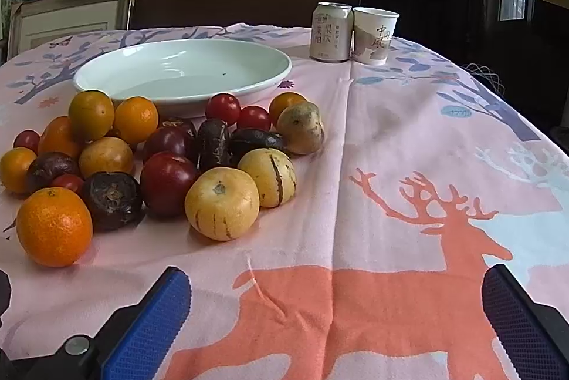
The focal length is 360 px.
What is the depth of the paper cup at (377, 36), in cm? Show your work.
Physical size ≈ 5.7 cm
Edge pixels: (354, 33), (391, 39)
Apparent size = √((391 - 354)² + (39 - 33)²) = 37 px
Depth = focal length × physical size / apparent size = 360 × 5.7 / 37 = 55.5 cm
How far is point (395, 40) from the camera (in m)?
0.709
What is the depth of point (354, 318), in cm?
15.6
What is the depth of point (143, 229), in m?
0.193
